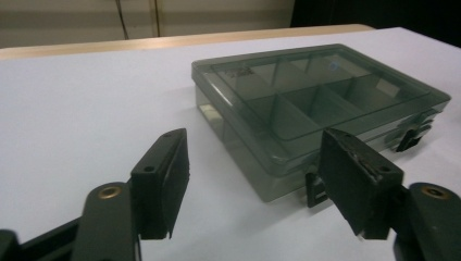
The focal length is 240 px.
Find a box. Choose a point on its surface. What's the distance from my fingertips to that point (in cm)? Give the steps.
Where the fingertips would meet: at (250, 146), depth ≈ 11.4 cm
Box: at (275, 95), depth ≈ 19.1 cm
Ahead = object depth - fingertip depth = 19.1 - 11.4 = 7.7 cm
Right of the fingertips ≈ 2.7 cm
Down from the fingertips ≈ -3.6 cm
Distance = sqrt(ahead^2 + right^2 + down^2) = sqrt(7.7^2 + 2.7^2 + (-3.6)^2) = 8.9 cm
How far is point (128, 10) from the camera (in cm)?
123.2
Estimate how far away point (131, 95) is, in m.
0.245
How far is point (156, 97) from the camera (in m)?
0.246
